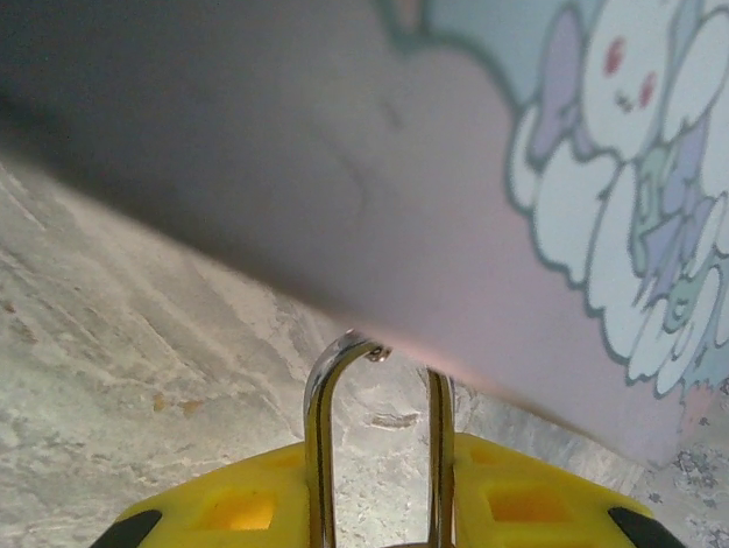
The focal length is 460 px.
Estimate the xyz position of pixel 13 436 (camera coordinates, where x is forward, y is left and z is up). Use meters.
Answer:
(0.085, 0.065, -0.030)

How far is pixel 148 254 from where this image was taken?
8.8cm

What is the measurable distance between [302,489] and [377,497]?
115mm

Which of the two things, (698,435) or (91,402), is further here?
(698,435)

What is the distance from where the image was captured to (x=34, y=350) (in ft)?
0.267

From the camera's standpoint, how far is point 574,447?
307 millimetres

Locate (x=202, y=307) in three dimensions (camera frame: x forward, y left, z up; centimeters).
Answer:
(9.8, 3.5, -0.7)

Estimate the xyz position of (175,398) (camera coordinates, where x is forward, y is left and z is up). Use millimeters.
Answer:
(103, 42, -28)

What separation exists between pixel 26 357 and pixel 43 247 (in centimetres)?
2.1

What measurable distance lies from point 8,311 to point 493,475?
0.272 feet

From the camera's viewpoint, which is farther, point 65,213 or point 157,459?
point 157,459

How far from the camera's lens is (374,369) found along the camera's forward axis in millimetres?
142

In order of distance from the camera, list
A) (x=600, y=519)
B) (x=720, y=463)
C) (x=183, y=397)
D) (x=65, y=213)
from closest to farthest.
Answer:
(x=600, y=519), (x=65, y=213), (x=183, y=397), (x=720, y=463)

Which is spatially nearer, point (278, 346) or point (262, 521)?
point (262, 521)

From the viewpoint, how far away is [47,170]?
0.238 feet

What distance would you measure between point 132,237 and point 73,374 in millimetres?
29

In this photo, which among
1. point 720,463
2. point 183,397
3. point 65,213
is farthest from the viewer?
point 720,463

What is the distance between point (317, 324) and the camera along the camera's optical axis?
121mm

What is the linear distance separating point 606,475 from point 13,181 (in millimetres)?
464

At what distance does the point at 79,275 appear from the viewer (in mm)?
81

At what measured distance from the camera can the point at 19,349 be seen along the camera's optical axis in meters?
0.080

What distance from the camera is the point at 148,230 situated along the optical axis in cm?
8.5
